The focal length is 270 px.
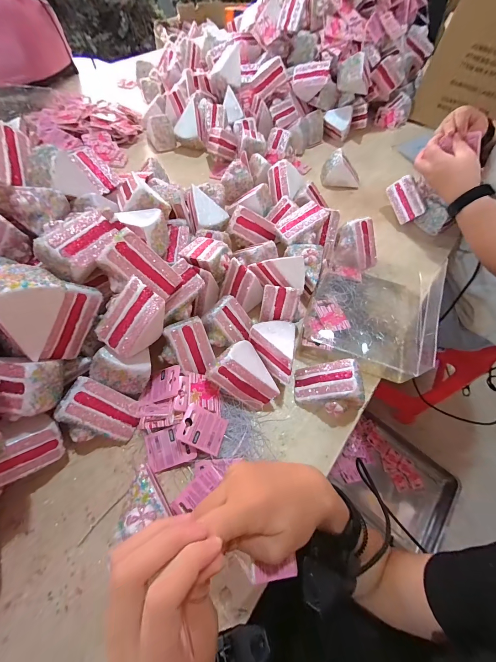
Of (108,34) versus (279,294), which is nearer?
(279,294)

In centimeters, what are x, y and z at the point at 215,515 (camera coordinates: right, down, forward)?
(-2.3, 13.0, 19.3)

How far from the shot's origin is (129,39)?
189.6cm

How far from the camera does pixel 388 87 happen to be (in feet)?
2.268

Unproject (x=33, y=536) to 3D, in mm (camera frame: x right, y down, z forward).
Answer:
(-232, 221, 294)

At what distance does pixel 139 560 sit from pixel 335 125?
907 mm

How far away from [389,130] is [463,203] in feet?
1.608

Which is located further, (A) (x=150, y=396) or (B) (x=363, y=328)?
(B) (x=363, y=328)

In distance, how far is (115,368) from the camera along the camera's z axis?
319 millimetres

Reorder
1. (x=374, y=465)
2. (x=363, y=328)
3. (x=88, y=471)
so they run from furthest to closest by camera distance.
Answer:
(x=374, y=465) > (x=363, y=328) > (x=88, y=471)

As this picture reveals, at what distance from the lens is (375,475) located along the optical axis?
0.985 metres

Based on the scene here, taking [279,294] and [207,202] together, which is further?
[207,202]

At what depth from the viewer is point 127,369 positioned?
1.049ft

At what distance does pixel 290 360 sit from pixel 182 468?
0.187m

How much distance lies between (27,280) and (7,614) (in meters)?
0.319

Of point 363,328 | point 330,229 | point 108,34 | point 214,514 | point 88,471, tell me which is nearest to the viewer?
point 214,514

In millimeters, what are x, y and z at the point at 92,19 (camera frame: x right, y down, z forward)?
(-1020, -2048, 1788)

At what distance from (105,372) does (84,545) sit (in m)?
0.182

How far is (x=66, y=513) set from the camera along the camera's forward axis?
0.303 m

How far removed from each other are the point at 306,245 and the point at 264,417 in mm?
289

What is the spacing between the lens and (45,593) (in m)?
0.269

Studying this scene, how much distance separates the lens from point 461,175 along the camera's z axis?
0.455m

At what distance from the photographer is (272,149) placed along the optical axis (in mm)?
631
